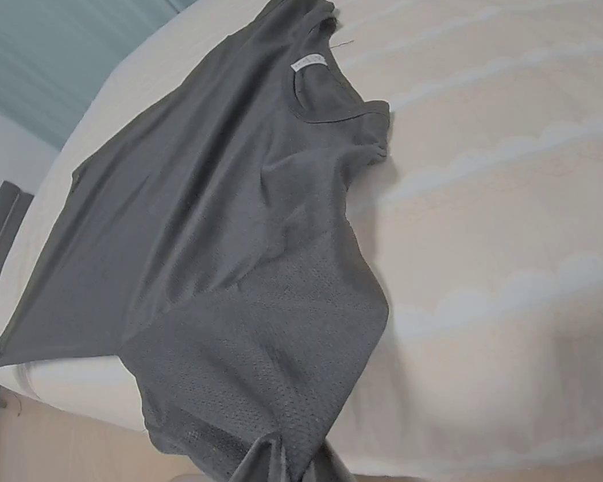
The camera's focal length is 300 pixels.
If you measured straight from the spot at pixel (x=416, y=108) to the spot at pixel (x=29, y=388) with a ruler, what would you get? Answer: around 60 centimeters
What's nearer the camera in this picture, the spot at pixel (x=416, y=108) or the spot at pixel (x=29, y=388)? Answer: the spot at pixel (x=416, y=108)
Estimate the true distance between the spot at pixel (x=486, y=201) and the spot at pixel (x=467, y=310). Answer: around 6 centimeters
Looking at this photo, what's the depth of the spot at pixel (x=384, y=293)? Answer: around 14 centimeters
Could you estimate how far the spot at pixel (x=189, y=226) is from the camera? Answer: around 20 centimeters
i need the depth for the spot at pixel (x=467, y=310) Answer: around 12 centimeters
